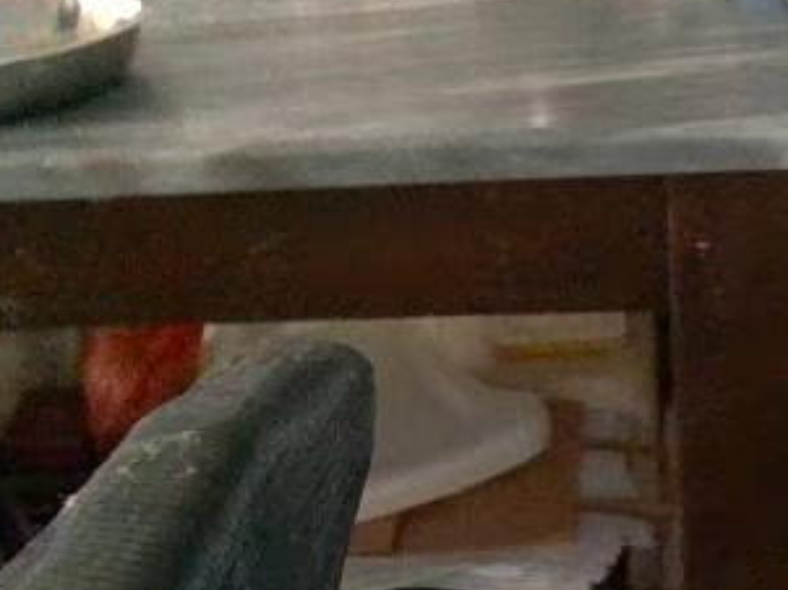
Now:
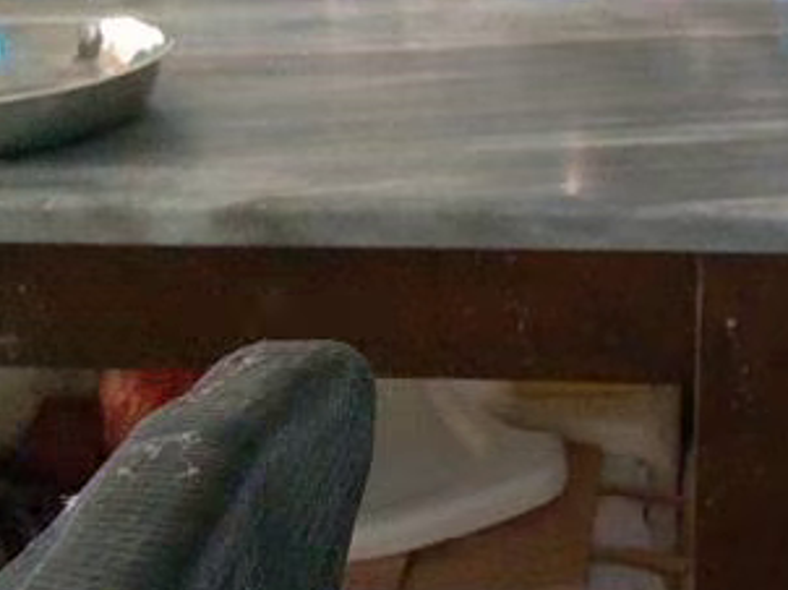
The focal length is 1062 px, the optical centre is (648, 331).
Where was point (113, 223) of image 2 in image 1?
[111, 175]
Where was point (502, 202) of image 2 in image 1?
[480, 136]
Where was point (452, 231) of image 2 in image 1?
[435, 166]
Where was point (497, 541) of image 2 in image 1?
[485, 498]
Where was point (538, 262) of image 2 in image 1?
[517, 197]
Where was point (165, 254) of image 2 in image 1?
[158, 209]
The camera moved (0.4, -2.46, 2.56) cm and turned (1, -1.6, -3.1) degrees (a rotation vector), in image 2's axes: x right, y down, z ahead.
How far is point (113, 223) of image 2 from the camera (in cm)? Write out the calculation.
Same point in image 1: (111, 175)
Lens distortion: small
Corrected for the turn = (111, 175) rotated by (-1, 1.6, 3.1) degrees = (158, 168)
Shift in y = 168 - 223 = -55 px
Pixels from centre = 168 - 331 = -163 px
Depth = (focal length * move down - pixels from centre * move ahead) / shift = (1062 * (-2.46) - (-163) * 2.56) / (-55) = (-2612.52 - (-417.28)) / (-55) = -2195.24 / (-55) = 39.9 cm
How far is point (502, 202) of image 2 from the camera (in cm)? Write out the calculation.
Same point in image 1: (480, 136)
Lens distortion: small
Corrected for the turn = (480, 136) rotated by (-1, 1.6, 3.1) degrees = (521, 148)
Shift in y = 148 - 202 = -54 px
Pixels from centre = 148 - 331 = -183 px
Depth = (focal length * move down - pixels from centre * move ahead) / shift = (1062 * (-2.46) - (-183) * 2.56) / (-54) = (-2612.52 - (-468.48)) / (-54) = -2144.04 / (-54) = 39.7 cm
